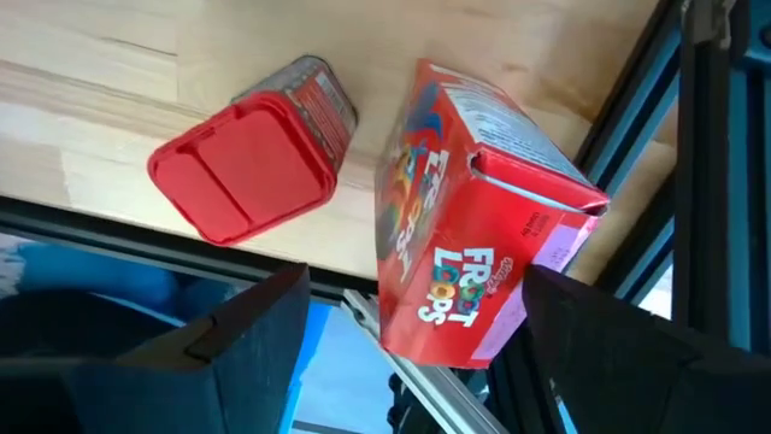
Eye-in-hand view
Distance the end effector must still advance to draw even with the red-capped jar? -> 4.2 centimeters
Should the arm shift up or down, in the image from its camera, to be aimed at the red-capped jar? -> up
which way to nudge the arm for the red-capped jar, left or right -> left
